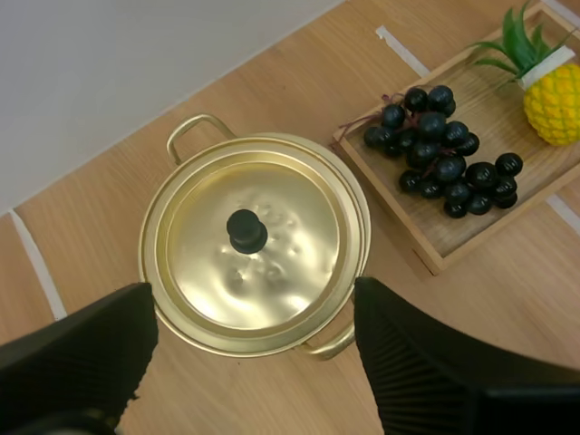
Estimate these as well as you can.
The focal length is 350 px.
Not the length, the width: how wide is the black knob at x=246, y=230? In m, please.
0.025 m
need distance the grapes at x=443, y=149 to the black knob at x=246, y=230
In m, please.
0.184 m
